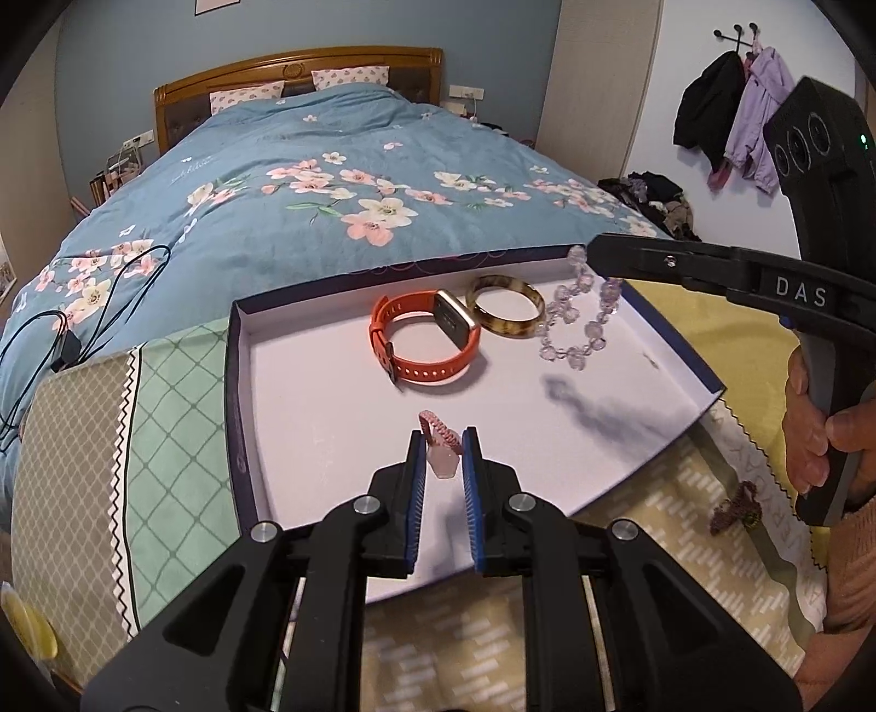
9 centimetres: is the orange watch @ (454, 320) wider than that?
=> No.
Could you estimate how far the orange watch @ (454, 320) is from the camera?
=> 21.3 centimetres.
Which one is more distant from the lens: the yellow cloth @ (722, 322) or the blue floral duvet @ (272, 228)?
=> The blue floral duvet.
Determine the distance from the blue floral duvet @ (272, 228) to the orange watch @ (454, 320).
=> 33.5 centimetres.
